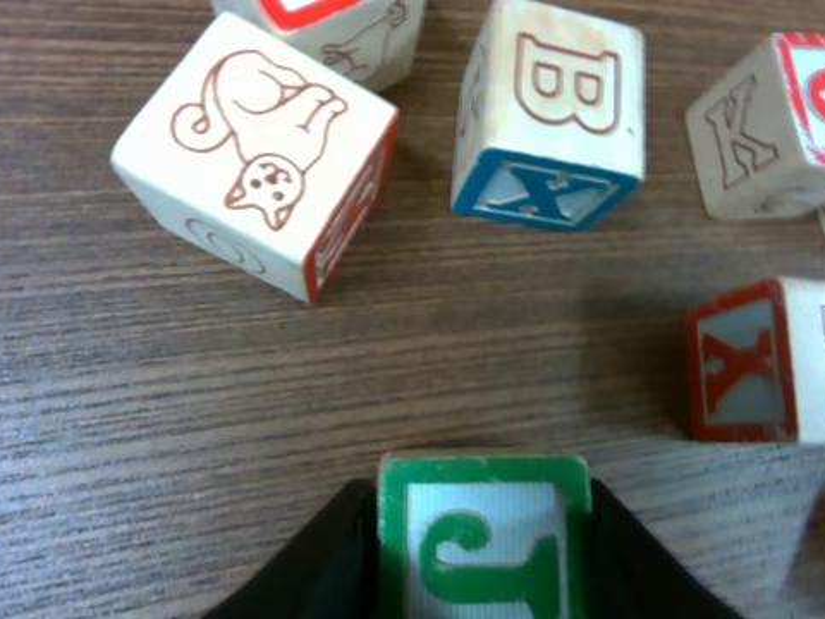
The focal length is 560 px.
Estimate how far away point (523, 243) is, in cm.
12.3
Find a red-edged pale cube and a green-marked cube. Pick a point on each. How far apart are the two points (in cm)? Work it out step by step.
Red-edged pale cube: at (794, 126), depth ≈ 10.8 cm
Green-marked cube: at (485, 514), depth ≈ 7.9 cm
Difference in the image plane ≈ 8.9 cm
Depth difference = 10.8 - 7.9 = 2.9 cm
Total distance = √(difference in the image plane² + depth difference²) = √(8.9² + 2.9²) = 9.4 cm
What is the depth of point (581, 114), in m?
0.097
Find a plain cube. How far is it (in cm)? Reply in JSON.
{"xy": [251, 153], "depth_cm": 8.0}
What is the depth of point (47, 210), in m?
0.100
